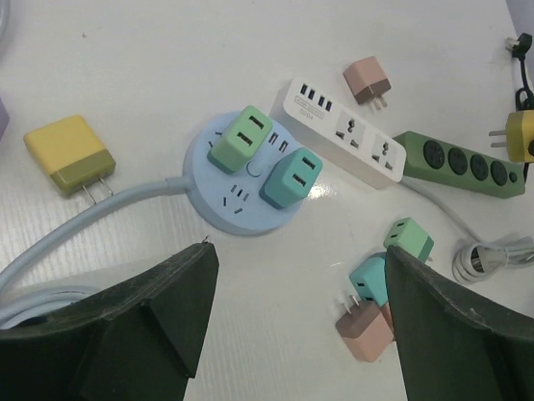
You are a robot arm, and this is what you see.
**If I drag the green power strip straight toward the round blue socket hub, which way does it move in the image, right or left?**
Left

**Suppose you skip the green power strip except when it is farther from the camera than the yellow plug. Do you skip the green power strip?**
No

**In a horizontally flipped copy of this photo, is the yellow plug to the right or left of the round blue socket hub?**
Left

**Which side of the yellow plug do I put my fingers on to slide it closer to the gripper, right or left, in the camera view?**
Right

